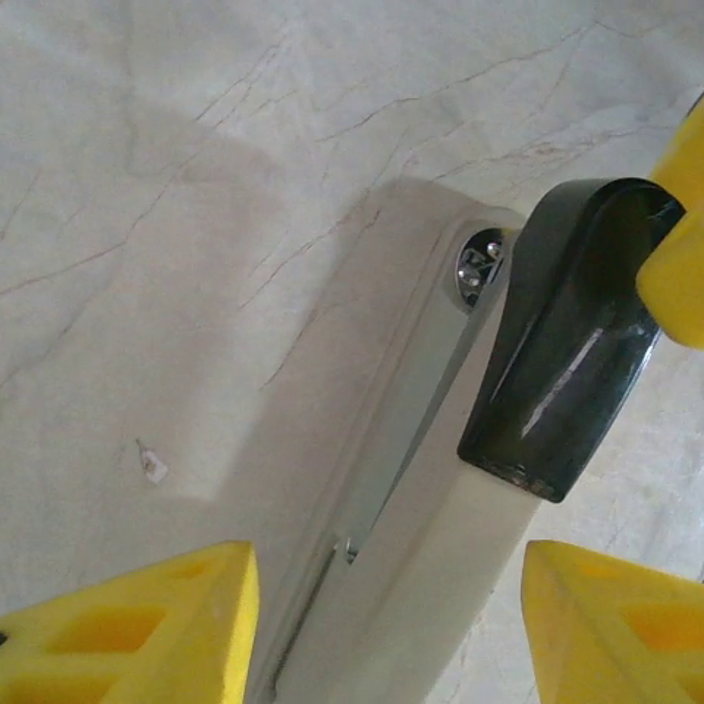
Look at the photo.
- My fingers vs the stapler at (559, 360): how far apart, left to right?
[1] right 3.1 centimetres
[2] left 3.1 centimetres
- 1
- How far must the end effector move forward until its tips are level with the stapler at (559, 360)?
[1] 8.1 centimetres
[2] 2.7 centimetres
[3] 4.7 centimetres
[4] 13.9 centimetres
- 2
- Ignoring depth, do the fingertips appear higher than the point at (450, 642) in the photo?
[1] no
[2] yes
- 2
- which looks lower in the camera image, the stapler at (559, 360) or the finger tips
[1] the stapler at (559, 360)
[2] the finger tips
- 2
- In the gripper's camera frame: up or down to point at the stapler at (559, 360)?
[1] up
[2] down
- 1
